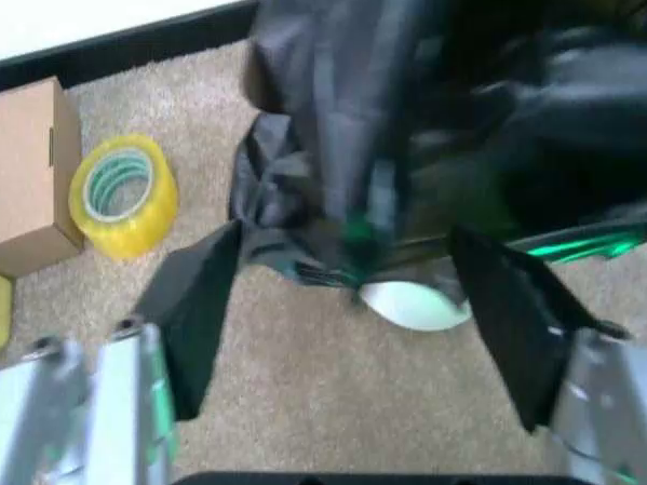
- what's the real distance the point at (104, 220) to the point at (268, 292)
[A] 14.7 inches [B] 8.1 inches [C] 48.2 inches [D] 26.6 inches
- [B]
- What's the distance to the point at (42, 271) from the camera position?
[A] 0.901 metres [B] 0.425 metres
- [B]
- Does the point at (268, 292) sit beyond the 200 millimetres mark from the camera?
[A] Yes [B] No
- [A]
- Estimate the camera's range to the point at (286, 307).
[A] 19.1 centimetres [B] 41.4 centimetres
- [B]
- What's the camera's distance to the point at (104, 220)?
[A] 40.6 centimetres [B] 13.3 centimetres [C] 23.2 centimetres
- [A]
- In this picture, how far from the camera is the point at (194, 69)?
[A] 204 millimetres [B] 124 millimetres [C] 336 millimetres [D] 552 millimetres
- [D]
